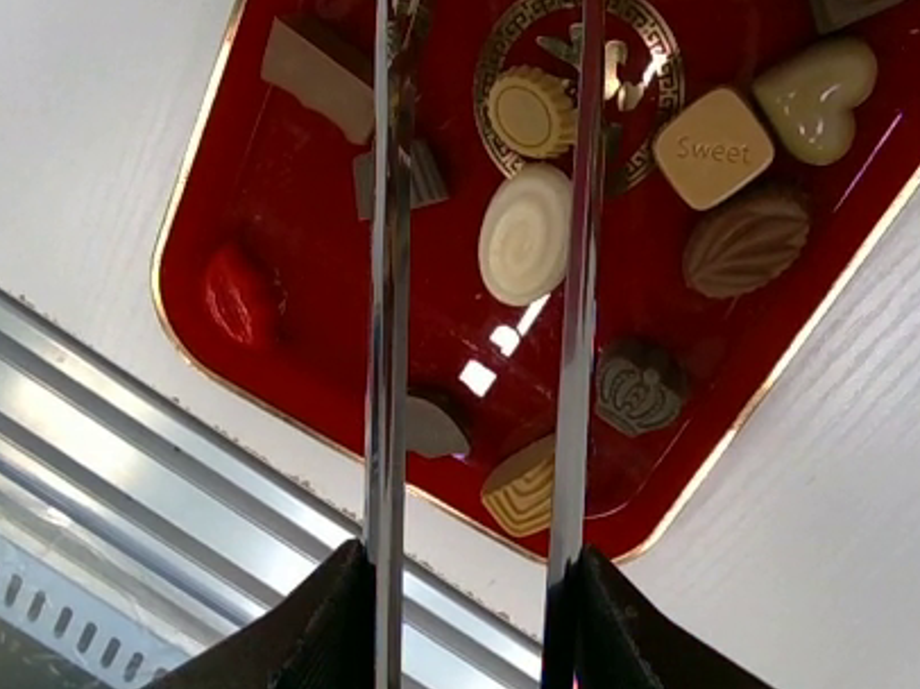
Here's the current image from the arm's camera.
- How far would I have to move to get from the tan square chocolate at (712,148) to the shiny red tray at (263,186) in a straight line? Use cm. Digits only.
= 12.6
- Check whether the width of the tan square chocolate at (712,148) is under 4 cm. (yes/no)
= yes
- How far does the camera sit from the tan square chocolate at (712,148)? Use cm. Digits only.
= 21.8
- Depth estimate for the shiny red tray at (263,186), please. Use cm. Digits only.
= 25.5
